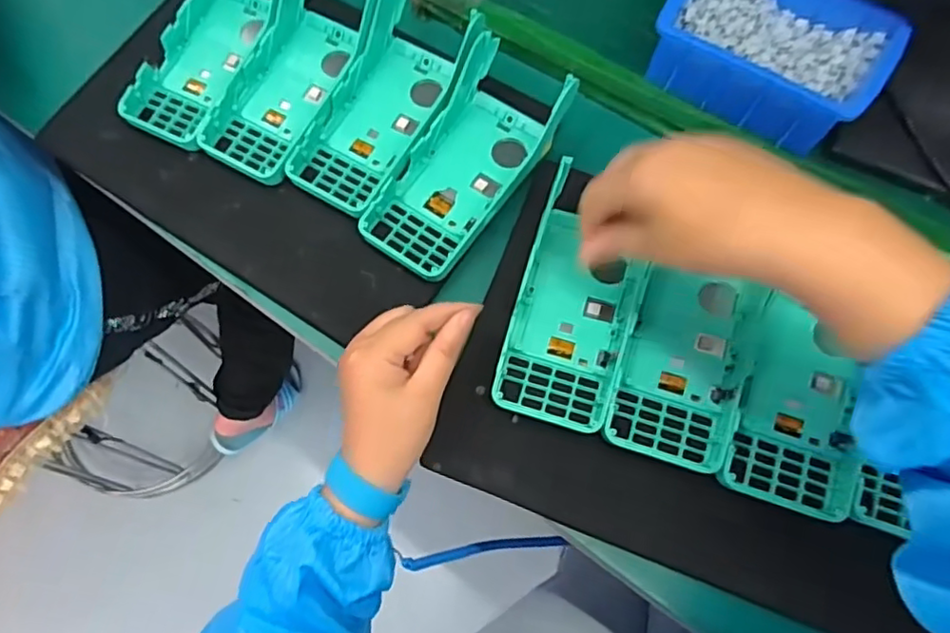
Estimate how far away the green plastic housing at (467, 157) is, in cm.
43.7
